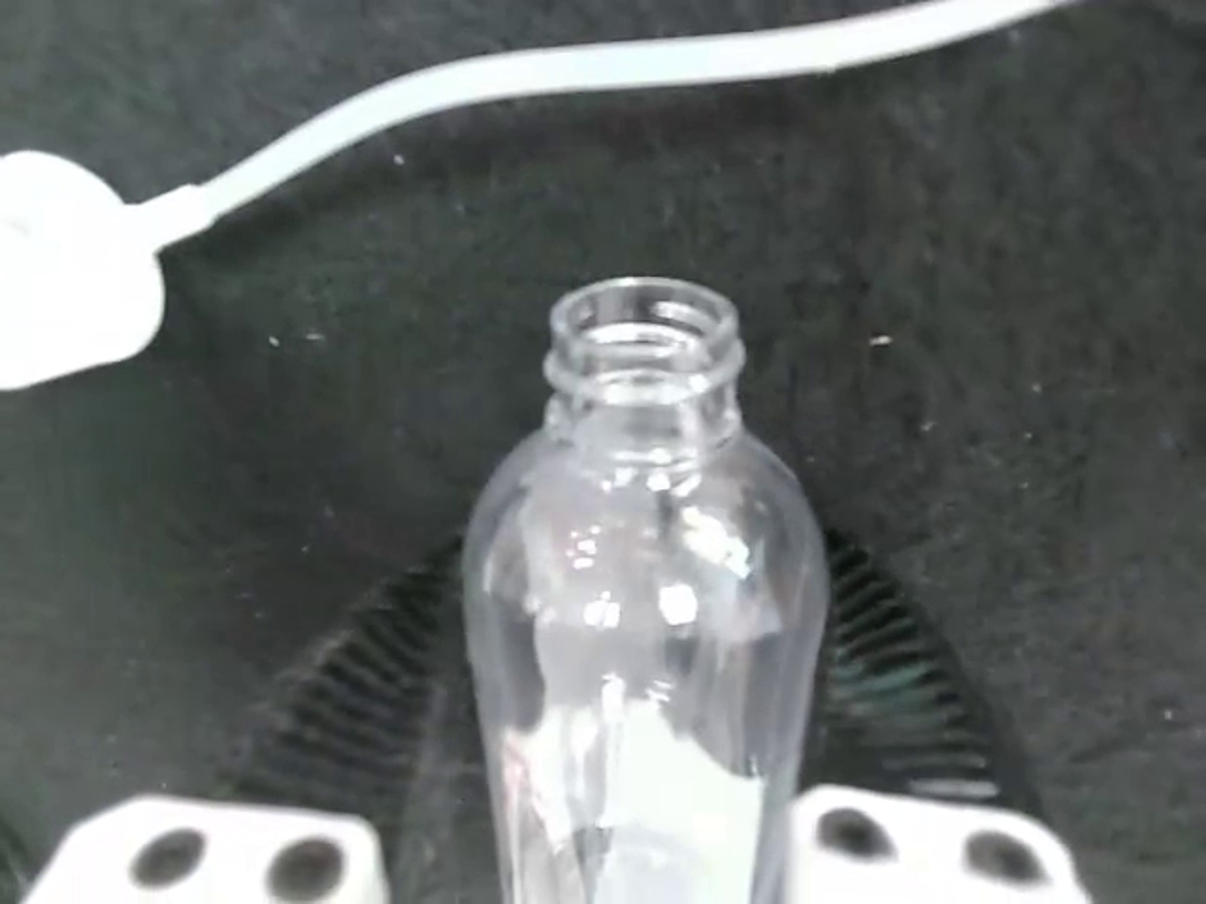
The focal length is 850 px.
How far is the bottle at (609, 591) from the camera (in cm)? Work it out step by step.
Actual size ≈ 4.7 cm
Edge pixels: (466, 591), (828, 591)
Size in pixels = 828 - 466 = 362 px
Distance = focal length × actual size / size in pixels = 850 × 4.7 / 362 = 11.0 cm
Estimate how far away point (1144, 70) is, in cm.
9.2
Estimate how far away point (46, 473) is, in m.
0.128
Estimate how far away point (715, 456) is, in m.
0.110
